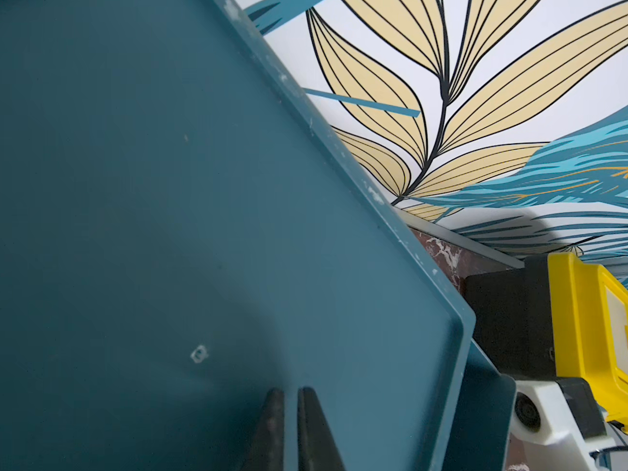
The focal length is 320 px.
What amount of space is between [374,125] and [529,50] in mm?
140

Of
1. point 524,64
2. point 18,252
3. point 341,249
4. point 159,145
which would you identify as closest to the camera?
point 18,252

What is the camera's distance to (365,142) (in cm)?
38.1

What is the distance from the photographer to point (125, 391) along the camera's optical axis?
0.248 feet

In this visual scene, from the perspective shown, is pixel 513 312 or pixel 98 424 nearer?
pixel 98 424

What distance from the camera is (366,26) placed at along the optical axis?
24.3cm

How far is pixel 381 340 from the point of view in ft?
0.42

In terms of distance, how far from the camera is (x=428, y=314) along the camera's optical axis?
14.7 centimetres

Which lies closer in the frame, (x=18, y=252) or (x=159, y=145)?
(x=18, y=252)

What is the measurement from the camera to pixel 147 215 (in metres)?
0.09

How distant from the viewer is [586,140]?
37.1cm

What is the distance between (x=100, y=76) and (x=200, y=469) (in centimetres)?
10.2

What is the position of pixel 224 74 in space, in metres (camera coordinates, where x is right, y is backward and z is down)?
(-0.031, -0.107, -0.052)

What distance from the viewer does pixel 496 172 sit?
0.44 metres

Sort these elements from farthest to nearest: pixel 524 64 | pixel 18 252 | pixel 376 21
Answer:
pixel 524 64, pixel 376 21, pixel 18 252

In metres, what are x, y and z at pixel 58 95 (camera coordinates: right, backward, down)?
(-0.067, -0.078, -0.034)

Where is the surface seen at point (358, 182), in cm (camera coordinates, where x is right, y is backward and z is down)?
(1.8, -13.1, -2.0)

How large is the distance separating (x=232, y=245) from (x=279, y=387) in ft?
0.14

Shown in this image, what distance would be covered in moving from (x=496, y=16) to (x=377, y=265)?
21.7 centimetres

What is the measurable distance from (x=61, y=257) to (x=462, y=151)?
1.343ft

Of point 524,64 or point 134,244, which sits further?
point 524,64

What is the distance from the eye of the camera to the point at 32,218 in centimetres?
7.1
